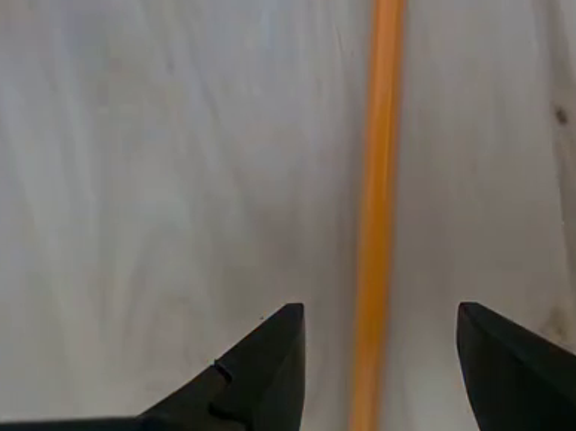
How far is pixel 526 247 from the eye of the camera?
12.1cm

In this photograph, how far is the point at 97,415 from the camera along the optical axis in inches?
5.94

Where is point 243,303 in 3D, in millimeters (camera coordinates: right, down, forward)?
(-12, 25, 138)

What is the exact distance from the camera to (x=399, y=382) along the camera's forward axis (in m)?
0.132

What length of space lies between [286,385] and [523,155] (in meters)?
0.086

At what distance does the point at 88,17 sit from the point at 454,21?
0.097 meters

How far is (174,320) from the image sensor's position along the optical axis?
0.143 m

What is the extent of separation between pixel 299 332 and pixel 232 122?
2.61 inches

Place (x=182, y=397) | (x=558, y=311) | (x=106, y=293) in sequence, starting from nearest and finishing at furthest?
(x=182, y=397), (x=558, y=311), (x=106, y=293)

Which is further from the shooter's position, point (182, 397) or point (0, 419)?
point (0, 419)

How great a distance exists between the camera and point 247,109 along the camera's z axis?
13.2 centimetres

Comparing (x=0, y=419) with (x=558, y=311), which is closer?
(x=558, y=311)

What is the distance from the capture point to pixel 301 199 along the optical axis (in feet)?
0.432

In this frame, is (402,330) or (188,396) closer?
(188,396)

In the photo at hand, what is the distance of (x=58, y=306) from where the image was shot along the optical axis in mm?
149

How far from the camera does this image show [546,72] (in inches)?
4.58

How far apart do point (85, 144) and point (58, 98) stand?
14 mm

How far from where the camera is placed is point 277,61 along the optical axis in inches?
5.08

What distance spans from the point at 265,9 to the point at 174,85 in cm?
3.1

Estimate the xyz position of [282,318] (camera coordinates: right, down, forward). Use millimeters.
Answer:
(-1, 20, 95)

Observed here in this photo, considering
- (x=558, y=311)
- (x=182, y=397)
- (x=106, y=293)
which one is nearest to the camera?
(x=182, y=397)

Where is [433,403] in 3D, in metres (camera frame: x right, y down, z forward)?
(0.041, 0.053, 0.131)
